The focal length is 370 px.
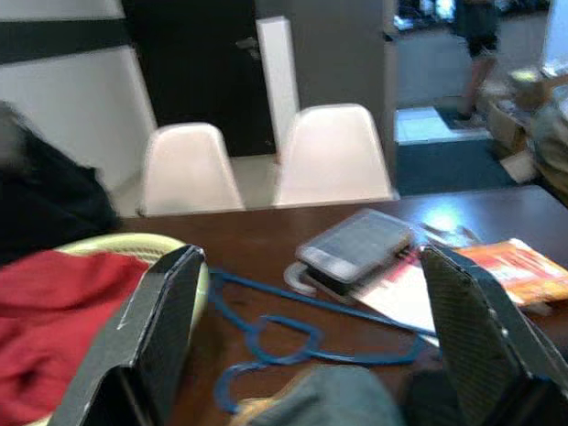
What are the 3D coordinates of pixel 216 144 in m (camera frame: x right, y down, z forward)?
(-0.203, -0.208, 1.131)

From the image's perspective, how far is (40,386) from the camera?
1.212 ft

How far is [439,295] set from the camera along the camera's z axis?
100mm

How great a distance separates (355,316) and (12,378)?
357mm

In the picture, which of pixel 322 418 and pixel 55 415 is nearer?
pixel 55 415

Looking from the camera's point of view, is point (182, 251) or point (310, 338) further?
point (310, 338)

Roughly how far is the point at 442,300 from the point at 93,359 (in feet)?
0.27

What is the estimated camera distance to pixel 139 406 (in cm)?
7.0

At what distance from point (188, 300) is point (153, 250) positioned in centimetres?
43.8

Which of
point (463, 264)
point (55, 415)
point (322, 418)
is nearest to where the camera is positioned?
point (55, 415)

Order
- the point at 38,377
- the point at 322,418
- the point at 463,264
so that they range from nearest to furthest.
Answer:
the point at 463,264
the point at 322,418
the point at 38,377

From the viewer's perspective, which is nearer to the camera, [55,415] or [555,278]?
[55,415]

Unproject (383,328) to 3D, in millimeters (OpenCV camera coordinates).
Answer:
(105, 122, 395)

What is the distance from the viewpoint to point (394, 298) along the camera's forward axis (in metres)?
0.43

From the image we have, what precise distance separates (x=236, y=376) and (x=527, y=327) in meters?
0.35

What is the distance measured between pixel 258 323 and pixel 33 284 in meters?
0.29

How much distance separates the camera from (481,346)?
0.08 m

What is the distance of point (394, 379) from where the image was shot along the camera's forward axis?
1.106 ft

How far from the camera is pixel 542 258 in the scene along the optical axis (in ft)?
1.42

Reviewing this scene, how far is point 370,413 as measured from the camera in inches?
10.63

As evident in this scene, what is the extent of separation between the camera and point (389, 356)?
362 mm

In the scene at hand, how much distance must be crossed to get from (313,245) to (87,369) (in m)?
0.42

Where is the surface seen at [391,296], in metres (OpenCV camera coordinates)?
(0.125, 0.097, 0.437)
